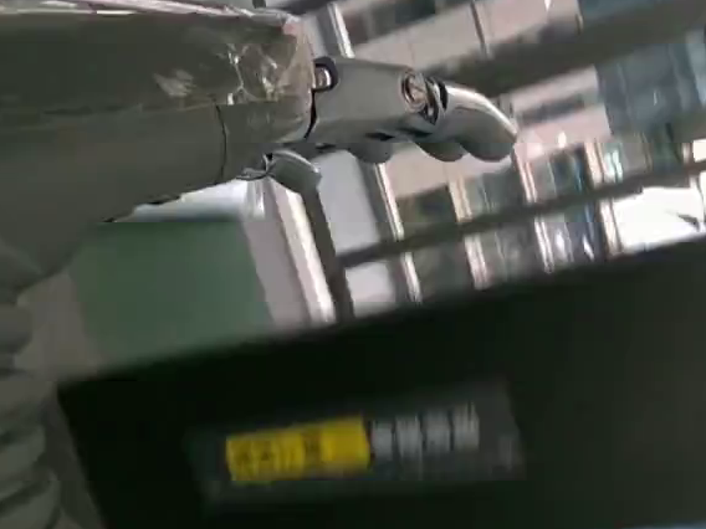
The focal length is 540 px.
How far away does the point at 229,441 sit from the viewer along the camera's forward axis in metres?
0.328

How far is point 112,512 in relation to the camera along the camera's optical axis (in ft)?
1.215

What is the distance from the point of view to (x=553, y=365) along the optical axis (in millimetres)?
258

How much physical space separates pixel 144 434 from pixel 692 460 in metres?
0.310

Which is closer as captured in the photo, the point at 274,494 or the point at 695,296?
the point at 695,296

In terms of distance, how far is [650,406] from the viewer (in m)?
0.247

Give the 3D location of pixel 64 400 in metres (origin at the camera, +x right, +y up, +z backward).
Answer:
(-0.198, -0.093, -0.371)

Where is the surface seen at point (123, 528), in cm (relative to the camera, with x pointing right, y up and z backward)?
(-15.7, -18.1, -36.9)

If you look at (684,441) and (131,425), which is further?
(131,425)

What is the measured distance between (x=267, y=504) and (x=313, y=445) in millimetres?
54

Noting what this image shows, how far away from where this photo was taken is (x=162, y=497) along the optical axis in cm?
35.3

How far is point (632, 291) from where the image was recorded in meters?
0.242

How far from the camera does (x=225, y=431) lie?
32.8 cm

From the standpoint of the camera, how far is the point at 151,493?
13.99 inches

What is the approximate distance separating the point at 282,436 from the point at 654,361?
0.658ft

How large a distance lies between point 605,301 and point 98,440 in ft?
1.073

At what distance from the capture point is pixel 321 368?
300mm

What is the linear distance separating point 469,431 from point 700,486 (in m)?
0.107

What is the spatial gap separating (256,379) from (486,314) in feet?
0.452

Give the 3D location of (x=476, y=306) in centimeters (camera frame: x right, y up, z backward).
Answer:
(6.1, -2.1, -26.7)
